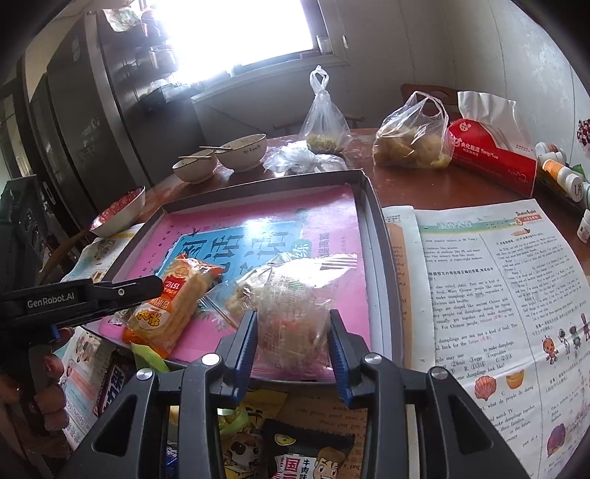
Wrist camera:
| depth reading for pixel (412, 185) (centimetres) | 27 |
| pixel (250, 355) observed depth (centimetres) | 9 |
| pixel (364, 142) to pixel (462, 159) dist (centimetres) | 24 |
| 3D distance between pixel (376, 356) and pixel (226, 332) (centimetres) | 12 |
| pixel (412, 185) / pixel (338, 276) distance (centimetres) | 25 |
| camera depth of pixel (364, 142) (centimetres) | 46 |
